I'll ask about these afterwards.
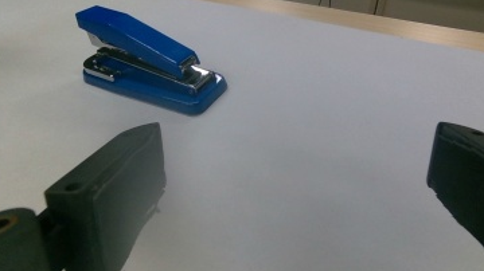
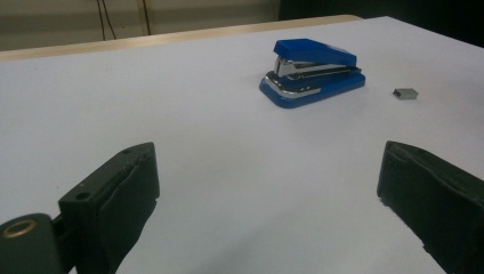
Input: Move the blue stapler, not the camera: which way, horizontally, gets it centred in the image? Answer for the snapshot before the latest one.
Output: Right
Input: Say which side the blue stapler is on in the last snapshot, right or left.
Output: Right
